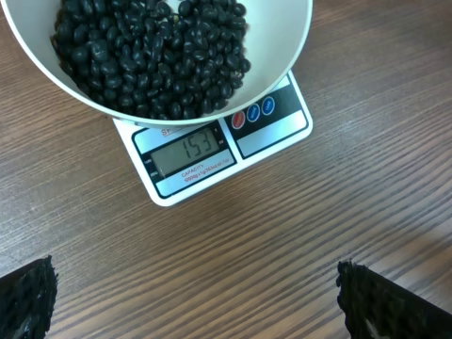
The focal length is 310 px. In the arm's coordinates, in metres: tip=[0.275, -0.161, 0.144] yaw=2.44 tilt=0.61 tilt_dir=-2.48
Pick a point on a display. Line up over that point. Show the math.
Display: at (196, 146)
Going straight down, the gripper lands at: (175, 237)
Offset right in the image ≈ 0.014 m
Offset up in the image ≈ 0.072 m
Image right, in the arm's axes = (cos(yaw), sin(yaw)) = (cos(2.44), sin(2.44)) = (-0.764, 0.645)
Image up, in the arm's axes = (-sin(yaw), cos(yaw)) = (-0.645, -0.764)
Move = offset right × image right + offset up × image up = 0.014 × (-0.764, 0.645) + 0.072 × (-0.645, -0.764) = (-0.057, -0.046) m
New position = tip + move = (0.275, -0.161) + (-0.057, -0.046) = (0.218, -0.207) m
Distance to move = √((-0.057)² + (-0.046)²) = 0.073 m
Lined up to begin with (within 0.02 m)? 0.073 ≥ 0.02, so no
